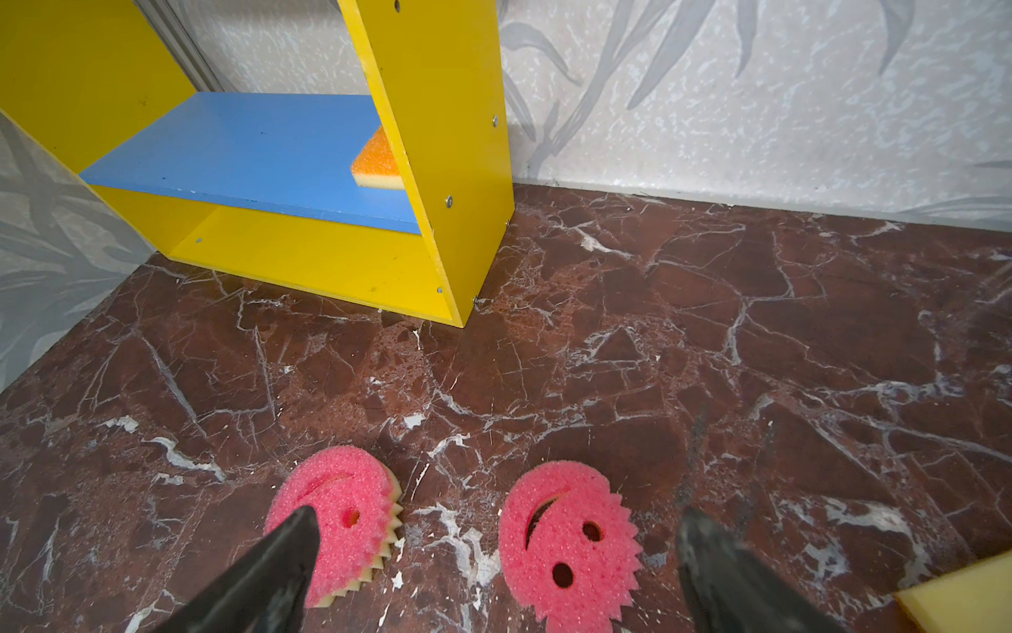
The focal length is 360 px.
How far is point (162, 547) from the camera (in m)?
0.323
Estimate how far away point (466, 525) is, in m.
0.299
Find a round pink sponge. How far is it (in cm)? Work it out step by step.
Pixel: (571, 548)
Endpoints: (499, 547), (640, 547)
Span in the image = 640 - 499 = 141 px
Real span ≈ 9.7 cm
Distance from the camera = focal length × real span / span in the image = 360 × 9.7 / 141 = 24.8 cm
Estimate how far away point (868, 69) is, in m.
0.361
